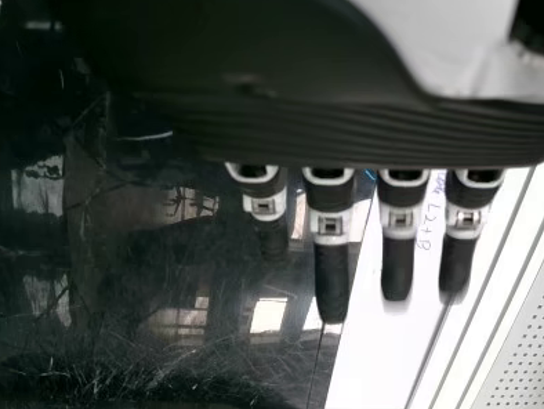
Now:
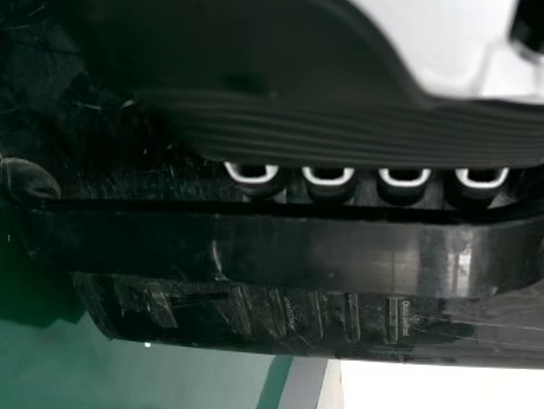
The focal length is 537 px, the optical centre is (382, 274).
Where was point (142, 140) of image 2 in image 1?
[48, 387]
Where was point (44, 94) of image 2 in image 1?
out of view
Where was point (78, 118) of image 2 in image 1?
[6, 371]
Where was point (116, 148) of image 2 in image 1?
[30, 389]
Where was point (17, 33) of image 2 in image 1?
out of view
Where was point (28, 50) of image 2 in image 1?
out of view
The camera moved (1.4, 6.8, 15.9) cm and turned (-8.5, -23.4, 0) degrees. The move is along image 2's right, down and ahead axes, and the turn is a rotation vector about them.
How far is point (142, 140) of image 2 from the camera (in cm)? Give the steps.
Same point in image 1: (48, 387)
Lens distortion: too large to triangulate
Depth: about 17.2 cm
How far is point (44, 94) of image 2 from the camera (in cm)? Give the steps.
Same point in image 1: out of view, so can't triangulate
Depth: about 16.1 cm
